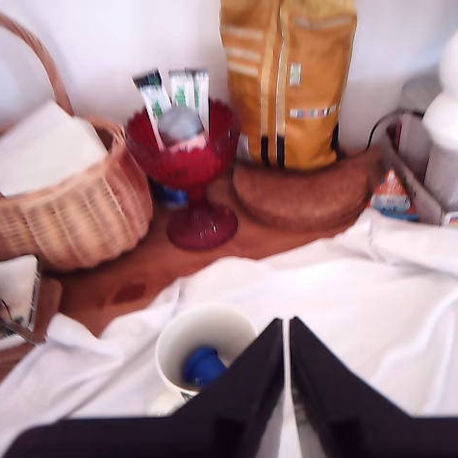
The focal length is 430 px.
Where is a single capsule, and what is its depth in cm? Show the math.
Pixel: (204, 366)
Endpoints: (185, 379), (217, 355)
Apparent size = sqrt((217 - 185)^2 + (379 - 355)^2) = 40 px
Actual size ≈ 3.3 cm
Depth = focal length * actual size / apparent size = 430 * 3.3 / 40 = 35.5 cm
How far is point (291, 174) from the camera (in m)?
0.631
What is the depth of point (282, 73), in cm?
53.2
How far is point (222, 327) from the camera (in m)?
0.383
